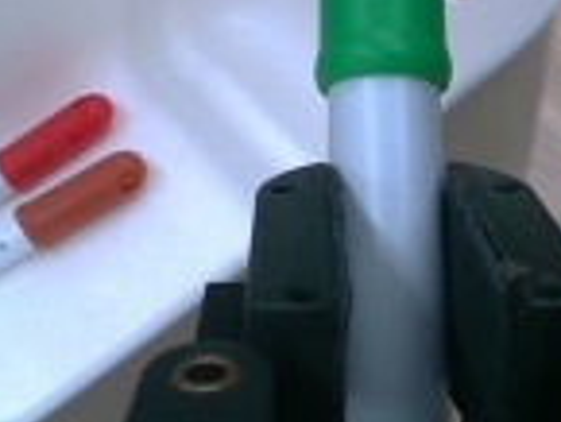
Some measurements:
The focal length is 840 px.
(1) What's the extra depth of the spot at pixel [148, 176] beyond the spot at pixel [400, 125] in inches?
Solution: 8.5
(2) What's the extra depth of the spot at pixel [44, 129] beyond the spot at pixel [415, 420] in inches?
Solution: 8.7
(3) What's the extra depth of the spot at pixel [458, 25] beyond the green-capped marker near [388, 292] in inches?
Solution: 5.0
